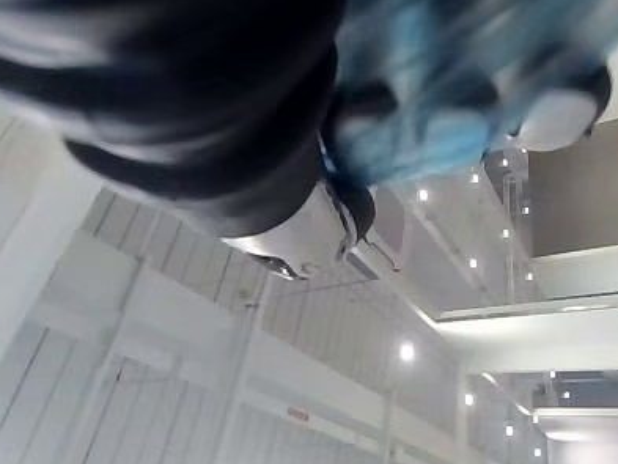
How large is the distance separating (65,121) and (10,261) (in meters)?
1.958

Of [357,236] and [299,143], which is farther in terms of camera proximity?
[357,236]

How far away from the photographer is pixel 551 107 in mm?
103

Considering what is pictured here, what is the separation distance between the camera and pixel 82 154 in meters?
0.066

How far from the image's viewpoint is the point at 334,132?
106mm

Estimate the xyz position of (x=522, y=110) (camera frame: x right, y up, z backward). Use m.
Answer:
(0.049, 0.028, -0.104)

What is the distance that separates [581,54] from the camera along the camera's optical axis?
0.087 metres

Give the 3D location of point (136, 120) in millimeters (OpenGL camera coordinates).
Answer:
(-18, 12, -53)

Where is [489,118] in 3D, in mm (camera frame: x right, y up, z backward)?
(41, 26, -105)

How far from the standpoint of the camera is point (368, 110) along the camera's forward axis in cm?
10.0

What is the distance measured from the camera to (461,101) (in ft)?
0.328

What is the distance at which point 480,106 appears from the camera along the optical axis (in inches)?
3.99

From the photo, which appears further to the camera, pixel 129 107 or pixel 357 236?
pixel 357 236

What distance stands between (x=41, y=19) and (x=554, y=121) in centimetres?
10.3

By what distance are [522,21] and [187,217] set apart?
0.212ft

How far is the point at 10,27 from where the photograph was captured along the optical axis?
0.045m

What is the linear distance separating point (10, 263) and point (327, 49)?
6.426 ft

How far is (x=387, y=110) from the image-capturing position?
101mm

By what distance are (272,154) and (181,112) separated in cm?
1.6
